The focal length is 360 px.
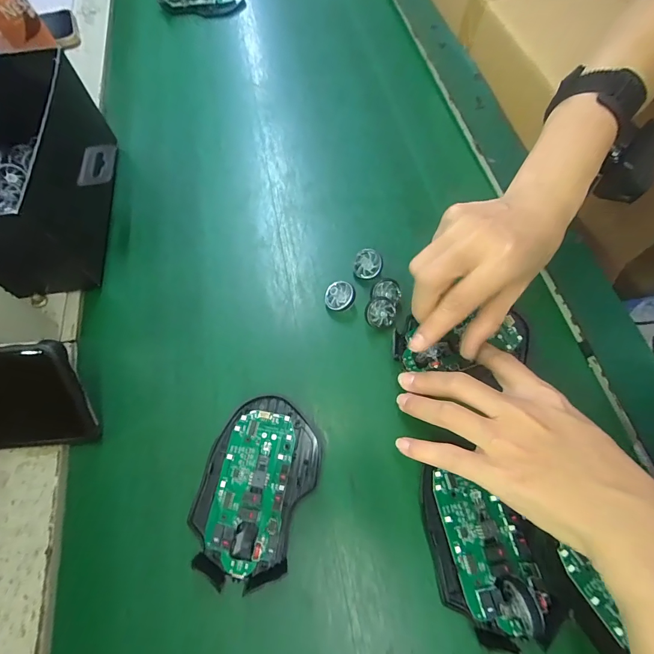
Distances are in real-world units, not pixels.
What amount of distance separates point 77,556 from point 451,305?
0.981 feet

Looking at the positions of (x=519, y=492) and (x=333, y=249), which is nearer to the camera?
(x=519, y=492)

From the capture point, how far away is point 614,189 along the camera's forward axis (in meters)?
0.295

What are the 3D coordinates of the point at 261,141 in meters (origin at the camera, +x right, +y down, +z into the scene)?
(-0.071, -0.203, 0.394)

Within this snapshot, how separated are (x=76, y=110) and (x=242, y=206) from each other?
0.554ft

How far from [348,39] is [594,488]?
1.936ft

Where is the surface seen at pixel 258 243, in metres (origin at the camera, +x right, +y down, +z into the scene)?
(-0.064, -0.078, 0.336)

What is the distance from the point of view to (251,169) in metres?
0.375

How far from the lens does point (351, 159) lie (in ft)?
1.266

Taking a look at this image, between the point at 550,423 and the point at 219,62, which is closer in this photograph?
the point at 550,423

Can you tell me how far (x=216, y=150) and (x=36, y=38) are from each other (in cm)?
22.4

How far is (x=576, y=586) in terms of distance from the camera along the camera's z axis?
22.1 cm

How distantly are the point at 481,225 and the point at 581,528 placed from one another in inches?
6.77

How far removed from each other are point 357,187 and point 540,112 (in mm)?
222

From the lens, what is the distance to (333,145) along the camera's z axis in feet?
1.302

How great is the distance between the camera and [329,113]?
41.8 cm

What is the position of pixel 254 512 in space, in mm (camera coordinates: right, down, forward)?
(-46, 117, 228)

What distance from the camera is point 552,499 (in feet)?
0.602

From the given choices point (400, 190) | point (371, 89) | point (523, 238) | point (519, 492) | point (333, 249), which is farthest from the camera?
point (371, 89)

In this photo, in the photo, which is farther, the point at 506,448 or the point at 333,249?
the point at 333,249

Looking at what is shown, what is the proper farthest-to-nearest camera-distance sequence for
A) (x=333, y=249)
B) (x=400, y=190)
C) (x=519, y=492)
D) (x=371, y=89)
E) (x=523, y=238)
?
(x=371, y=89), (x=400, y=190), (x=333, y=249), (x=523, y=238), (x=519, y=492)

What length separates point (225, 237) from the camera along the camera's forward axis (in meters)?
0.337

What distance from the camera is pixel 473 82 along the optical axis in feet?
1.440
